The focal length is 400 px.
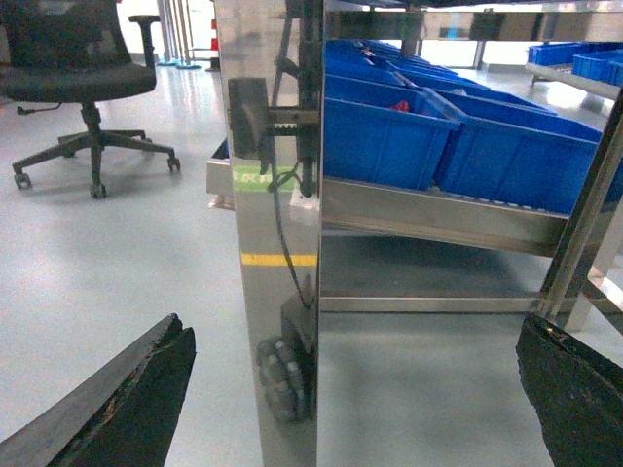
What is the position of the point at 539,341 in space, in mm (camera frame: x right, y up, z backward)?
(50, -23, -89)

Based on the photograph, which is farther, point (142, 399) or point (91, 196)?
point (91, 196)

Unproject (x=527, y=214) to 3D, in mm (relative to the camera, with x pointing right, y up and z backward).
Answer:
(454, 61, -855)

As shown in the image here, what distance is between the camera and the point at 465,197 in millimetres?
873

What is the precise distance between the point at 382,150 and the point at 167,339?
0.781m

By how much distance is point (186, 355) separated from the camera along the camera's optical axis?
0.096 m

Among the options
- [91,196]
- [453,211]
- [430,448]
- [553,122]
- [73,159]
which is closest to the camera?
[430,448]

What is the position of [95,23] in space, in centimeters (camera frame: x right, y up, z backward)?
(-93.8, 92.1, -164.2)

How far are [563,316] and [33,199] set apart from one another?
5.827 feet

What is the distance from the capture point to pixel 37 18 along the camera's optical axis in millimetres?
1532

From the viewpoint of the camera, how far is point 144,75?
58.35 inches

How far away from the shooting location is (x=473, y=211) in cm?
85.0

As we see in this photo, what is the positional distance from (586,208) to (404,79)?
2.463 ft

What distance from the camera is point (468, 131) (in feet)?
2.629

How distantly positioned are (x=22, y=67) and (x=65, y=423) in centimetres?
199.5

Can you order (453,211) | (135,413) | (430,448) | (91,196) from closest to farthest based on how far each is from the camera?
1. (135,413)
2. (430,448)
3. (453,211)
4. (91,196)

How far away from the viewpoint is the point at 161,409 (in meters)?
0.083

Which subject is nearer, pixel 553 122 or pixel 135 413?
pixel 135 413

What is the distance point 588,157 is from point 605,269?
0.245 m

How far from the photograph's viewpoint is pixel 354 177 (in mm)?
856

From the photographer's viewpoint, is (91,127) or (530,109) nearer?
(530,109)

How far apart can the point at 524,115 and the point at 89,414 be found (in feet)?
4.195

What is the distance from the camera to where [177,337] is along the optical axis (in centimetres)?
9.1
